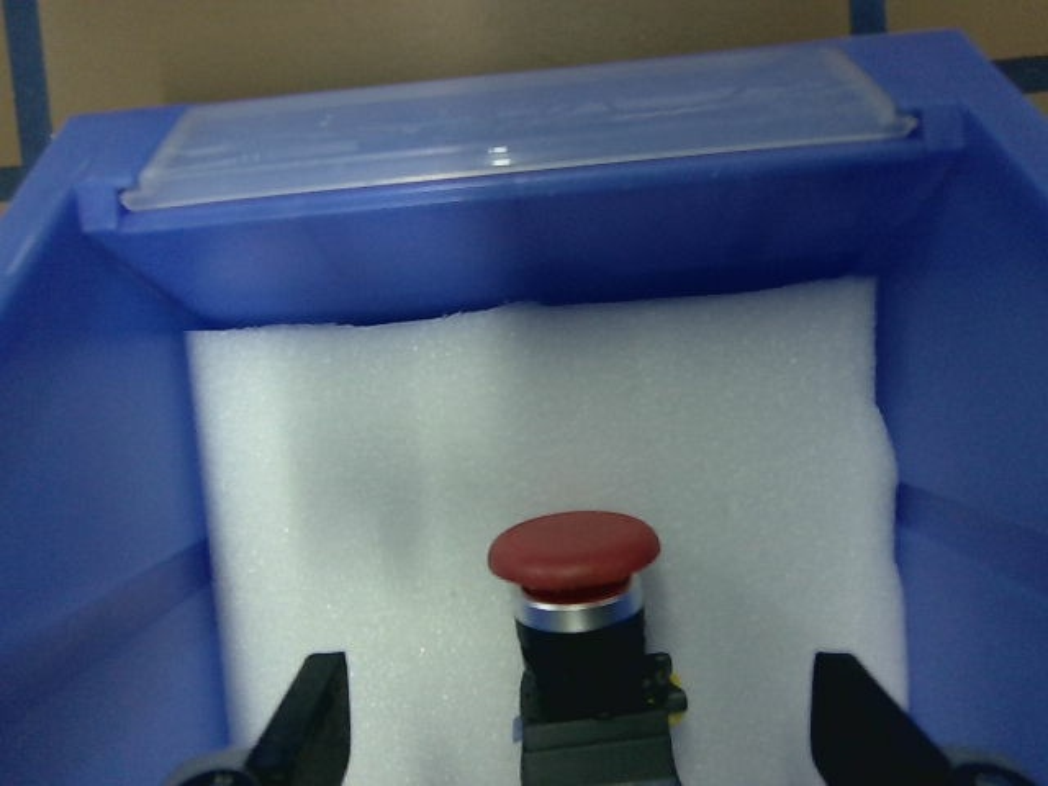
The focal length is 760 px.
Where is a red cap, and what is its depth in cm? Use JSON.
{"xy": [580, 555], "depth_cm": 15.9}
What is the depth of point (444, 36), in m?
0.213
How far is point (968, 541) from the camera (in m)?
0.158
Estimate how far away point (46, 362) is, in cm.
13.9
